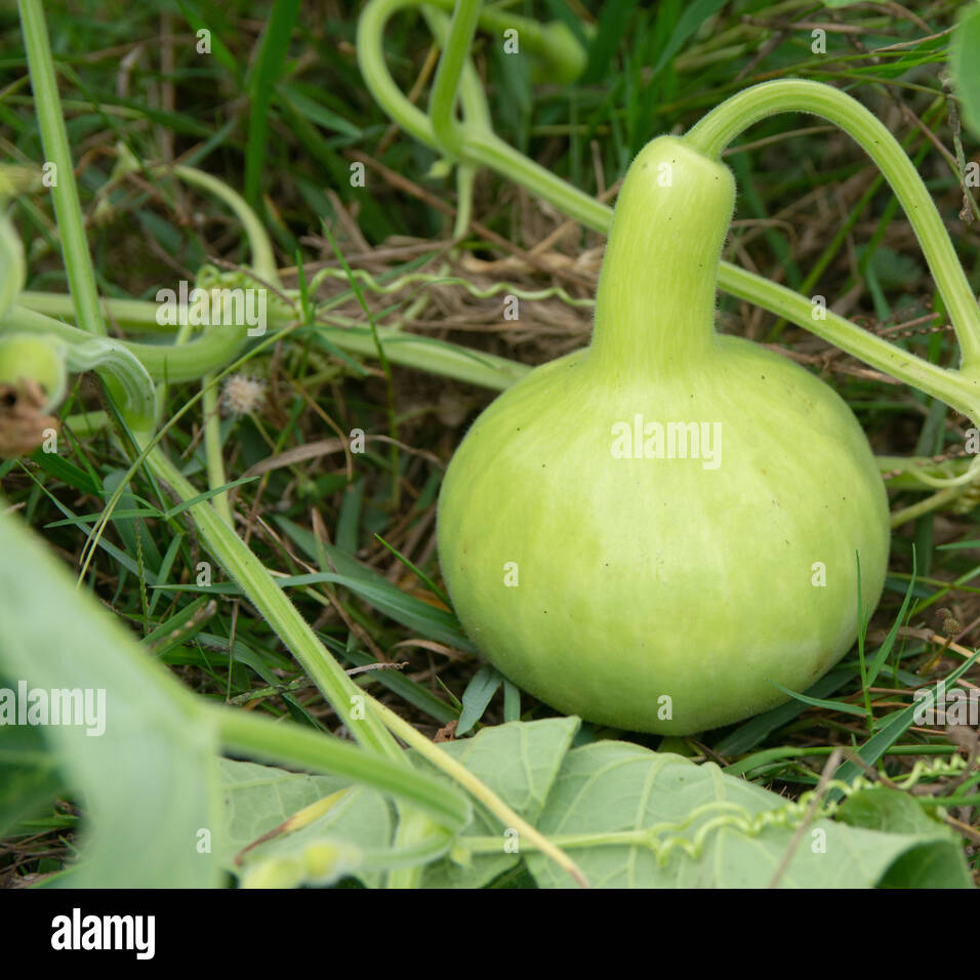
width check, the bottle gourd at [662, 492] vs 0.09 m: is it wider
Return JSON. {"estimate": true}
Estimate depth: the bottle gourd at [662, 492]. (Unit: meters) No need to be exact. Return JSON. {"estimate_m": 0.55}
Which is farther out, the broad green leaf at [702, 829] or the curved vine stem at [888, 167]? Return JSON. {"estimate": "curved vine stem"}
